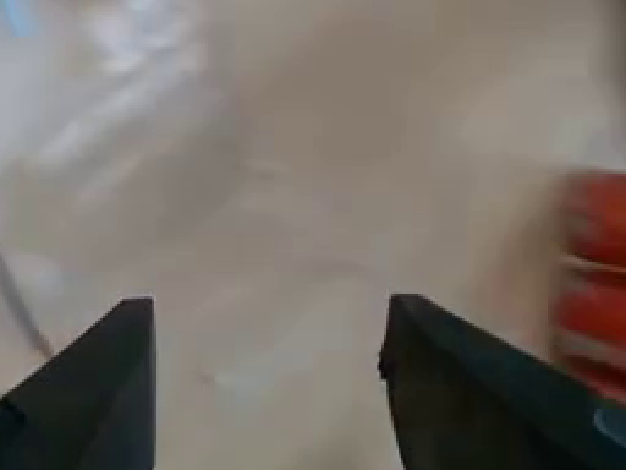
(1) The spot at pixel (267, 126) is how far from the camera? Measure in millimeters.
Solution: The camera is 372 millimeters from the spot at pixel (267, 126).
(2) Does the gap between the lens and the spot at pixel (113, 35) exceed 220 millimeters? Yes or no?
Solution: Yes.
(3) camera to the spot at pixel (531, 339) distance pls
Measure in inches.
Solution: It's about 22.7 inches away.
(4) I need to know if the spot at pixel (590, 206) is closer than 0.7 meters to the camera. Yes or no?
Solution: Yes.
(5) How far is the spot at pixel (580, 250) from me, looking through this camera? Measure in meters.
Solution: The camera is 0.574 meters from the spot at pixel (580, 250).
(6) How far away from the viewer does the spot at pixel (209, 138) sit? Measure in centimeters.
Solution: About 34.8 centimeters from the camera.
